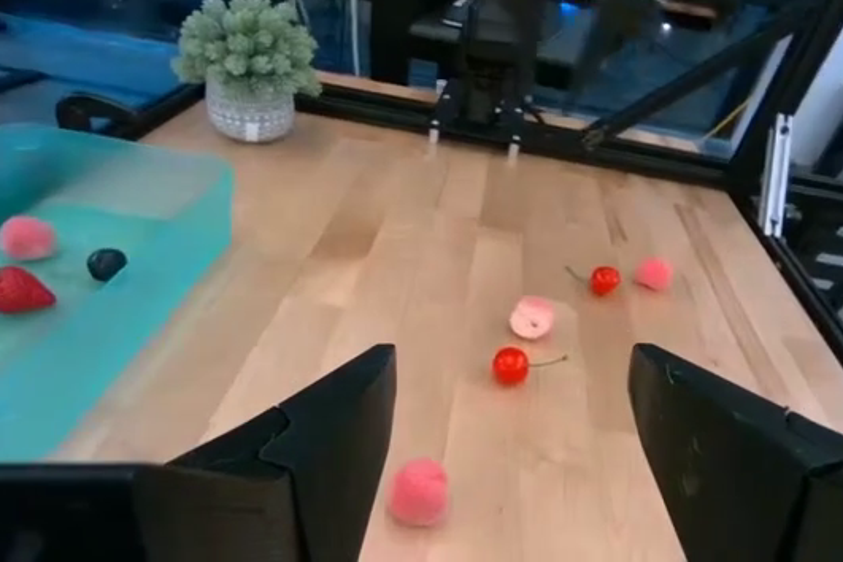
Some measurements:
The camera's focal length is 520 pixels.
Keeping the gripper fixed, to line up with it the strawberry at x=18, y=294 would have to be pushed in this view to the right.
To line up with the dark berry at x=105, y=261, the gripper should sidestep left.
